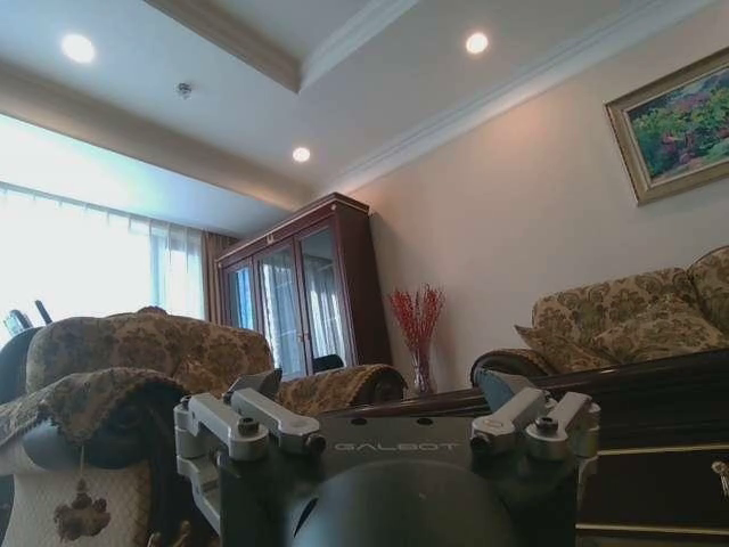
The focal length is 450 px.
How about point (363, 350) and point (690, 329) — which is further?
point (363, 350)

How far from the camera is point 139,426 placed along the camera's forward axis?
1.001 metres

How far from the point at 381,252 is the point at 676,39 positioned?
7.259 feet

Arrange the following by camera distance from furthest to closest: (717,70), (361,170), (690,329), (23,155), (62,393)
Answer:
(361,170)
(23,155)
(717,70)
(690,329)
(62,393)

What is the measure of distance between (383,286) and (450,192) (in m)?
0.867

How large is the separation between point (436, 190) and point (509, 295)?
96.0cm

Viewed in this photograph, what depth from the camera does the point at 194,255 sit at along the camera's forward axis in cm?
418.7

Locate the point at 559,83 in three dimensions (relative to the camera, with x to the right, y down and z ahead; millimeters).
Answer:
(1275, -1224, 2799)

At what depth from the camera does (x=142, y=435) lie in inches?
39.66

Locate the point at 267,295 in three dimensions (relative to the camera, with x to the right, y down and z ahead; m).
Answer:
(-0.768, 0.159, 3.752)

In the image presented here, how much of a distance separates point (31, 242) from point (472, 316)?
3.162m

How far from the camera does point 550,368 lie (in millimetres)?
1815

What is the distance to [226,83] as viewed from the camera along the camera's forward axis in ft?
8.960

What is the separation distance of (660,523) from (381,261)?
3000mm

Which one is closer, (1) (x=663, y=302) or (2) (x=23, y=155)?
(1) (x=663, y=302)

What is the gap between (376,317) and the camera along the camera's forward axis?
3304 mm

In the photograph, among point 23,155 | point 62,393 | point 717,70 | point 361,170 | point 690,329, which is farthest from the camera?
point 361,170

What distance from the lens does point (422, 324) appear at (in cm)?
303.6

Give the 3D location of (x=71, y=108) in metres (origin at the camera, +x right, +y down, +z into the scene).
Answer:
(-1.754, -1.027, 2.697)

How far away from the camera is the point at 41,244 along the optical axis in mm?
3238

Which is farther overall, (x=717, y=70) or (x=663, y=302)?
(x=717, y=70)

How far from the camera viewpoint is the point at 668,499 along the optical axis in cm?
53.7

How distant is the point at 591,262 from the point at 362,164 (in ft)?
6.505
